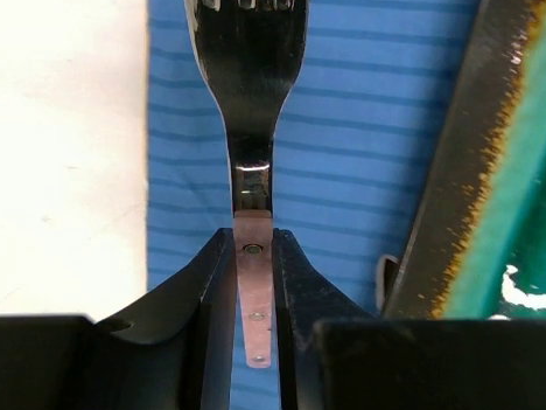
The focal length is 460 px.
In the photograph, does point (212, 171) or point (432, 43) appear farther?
point (212, 171)

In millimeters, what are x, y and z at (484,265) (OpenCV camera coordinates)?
(81, 23, 175)

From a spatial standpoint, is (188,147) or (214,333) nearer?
(214,333)

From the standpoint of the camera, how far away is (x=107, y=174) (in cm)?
21.7

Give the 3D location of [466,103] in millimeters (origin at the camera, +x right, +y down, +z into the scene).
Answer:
(65, -34, 152)

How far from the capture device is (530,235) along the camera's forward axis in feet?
0.553

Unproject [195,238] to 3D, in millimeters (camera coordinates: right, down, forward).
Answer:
(-36, 15, 212)

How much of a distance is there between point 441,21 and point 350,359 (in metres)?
0.154

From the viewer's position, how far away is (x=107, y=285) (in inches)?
9.44

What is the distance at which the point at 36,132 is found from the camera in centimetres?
21.9

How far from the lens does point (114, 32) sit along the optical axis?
192mm

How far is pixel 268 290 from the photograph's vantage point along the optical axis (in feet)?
0.461

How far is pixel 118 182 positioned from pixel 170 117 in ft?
0.158

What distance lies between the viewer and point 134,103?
0.200 m

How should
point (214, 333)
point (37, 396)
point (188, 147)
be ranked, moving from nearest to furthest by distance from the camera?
point (37, 396), point (214, 333), point (188, 147)

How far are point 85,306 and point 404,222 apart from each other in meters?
0.174

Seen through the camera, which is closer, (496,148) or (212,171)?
(496,148)

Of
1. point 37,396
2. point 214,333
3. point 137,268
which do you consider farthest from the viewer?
point 137,268

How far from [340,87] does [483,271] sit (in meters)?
0.089

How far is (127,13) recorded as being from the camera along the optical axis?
188 mm

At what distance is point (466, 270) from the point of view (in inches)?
6.92

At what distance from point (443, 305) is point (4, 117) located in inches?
8.65

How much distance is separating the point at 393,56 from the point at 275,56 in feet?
0.252
